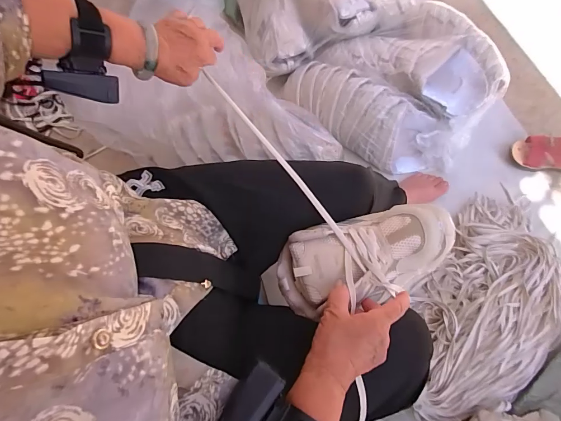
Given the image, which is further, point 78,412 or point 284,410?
point 284,410

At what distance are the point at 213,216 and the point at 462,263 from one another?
611 mm

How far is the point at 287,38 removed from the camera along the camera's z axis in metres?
0.84

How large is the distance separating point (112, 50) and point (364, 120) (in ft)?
1.80

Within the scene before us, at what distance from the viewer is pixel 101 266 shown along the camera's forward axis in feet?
0.69

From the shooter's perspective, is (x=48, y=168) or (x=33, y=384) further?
(x=48, y=168)

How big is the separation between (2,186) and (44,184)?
22 millimetres

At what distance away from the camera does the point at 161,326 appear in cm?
23.2

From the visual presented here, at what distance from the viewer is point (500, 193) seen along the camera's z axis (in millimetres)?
839

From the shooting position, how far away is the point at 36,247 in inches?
7.25

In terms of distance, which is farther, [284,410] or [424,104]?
[424,104]

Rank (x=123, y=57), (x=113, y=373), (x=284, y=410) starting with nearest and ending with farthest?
1. (x=113, y=373)
2. (x=284, y=410)
3. (x=123, y=57)

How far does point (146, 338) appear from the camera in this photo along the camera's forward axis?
8.46 inches

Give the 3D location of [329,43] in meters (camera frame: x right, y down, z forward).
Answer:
(0.126, -0.420, 0.851)

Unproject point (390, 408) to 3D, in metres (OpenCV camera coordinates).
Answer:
(0.139, 0.249, 0.417)

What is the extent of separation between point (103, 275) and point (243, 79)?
62.6 centimetres

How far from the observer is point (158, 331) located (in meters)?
0.23

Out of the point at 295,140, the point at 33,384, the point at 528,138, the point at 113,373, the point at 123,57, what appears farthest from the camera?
the point at 528,138

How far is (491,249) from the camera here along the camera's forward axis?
2.421ft

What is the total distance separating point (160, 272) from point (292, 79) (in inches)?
28.26

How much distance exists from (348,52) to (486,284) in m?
0.63

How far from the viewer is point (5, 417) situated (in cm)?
15.6

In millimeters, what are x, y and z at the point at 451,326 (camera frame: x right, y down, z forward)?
(363, 245, 691)
